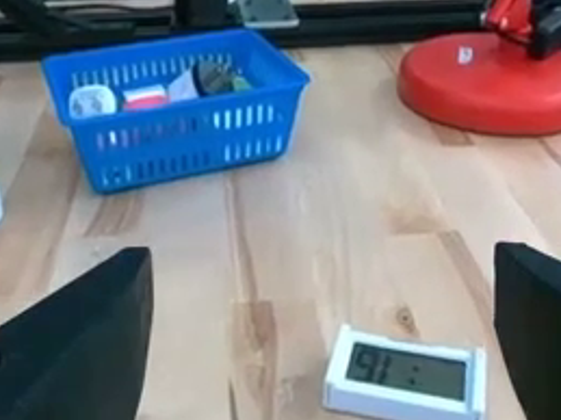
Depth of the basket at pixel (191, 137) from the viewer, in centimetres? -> roughly 42.6 cm
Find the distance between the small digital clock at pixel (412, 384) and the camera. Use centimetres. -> roughly 27.9 cm
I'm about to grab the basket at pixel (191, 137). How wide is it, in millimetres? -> roughly 142 mm
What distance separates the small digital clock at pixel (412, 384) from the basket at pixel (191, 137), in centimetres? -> roughly 20.7 cm
